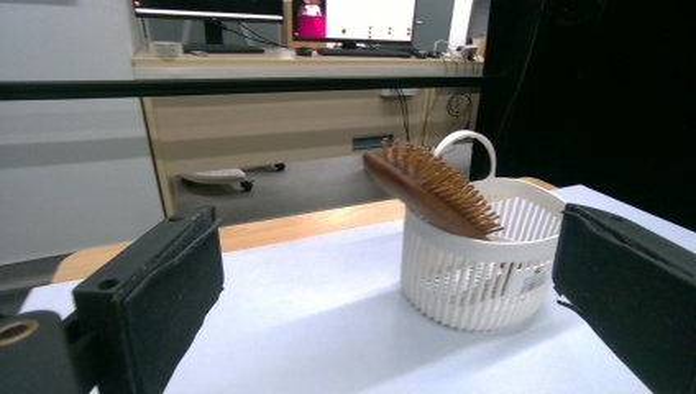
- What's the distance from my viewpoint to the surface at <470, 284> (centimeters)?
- 29.7 centimeters.
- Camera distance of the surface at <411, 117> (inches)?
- 65.7 inches.
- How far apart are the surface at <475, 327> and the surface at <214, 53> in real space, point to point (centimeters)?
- 141.7 centimeters.
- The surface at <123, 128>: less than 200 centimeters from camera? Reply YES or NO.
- YES.
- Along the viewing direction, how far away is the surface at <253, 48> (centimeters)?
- 152.9 centimeters.
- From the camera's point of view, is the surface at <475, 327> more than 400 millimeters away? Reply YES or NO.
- NO.
